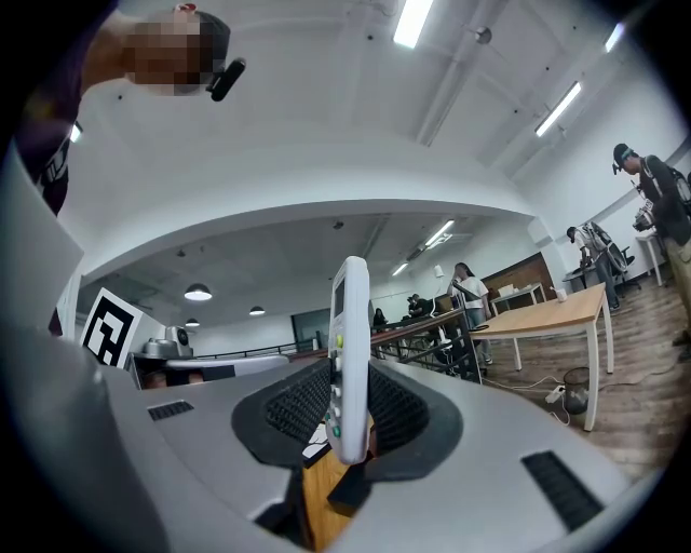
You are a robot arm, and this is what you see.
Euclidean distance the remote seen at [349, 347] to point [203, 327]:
7.87 meters.
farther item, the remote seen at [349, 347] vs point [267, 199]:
Point [267, 199].
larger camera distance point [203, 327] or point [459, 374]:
Point [203, 327].
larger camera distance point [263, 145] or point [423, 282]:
Point [423, 282].
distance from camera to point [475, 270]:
4.66 meters.
